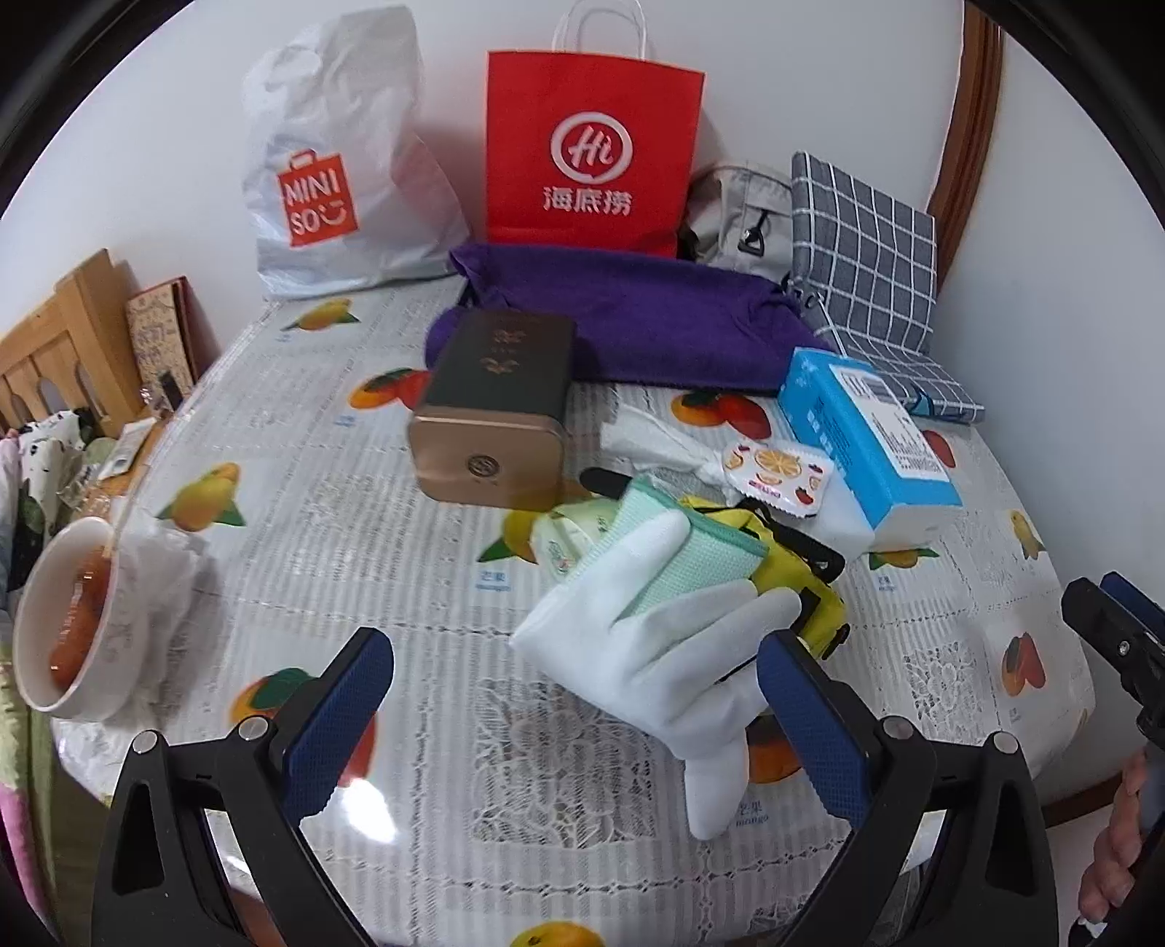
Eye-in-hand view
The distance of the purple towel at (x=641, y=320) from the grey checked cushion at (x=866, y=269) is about 12.0 inches.
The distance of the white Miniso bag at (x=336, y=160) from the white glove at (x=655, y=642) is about 18.0 inches.
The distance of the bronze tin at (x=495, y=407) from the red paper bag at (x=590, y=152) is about 14.2 inches.
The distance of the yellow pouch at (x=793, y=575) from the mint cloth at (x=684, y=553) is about 2.4 inches.
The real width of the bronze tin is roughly 2.9 inches.
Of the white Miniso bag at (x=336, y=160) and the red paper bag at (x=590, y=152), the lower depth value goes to the white Miniso bag.
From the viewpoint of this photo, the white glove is 6.5 inches away.
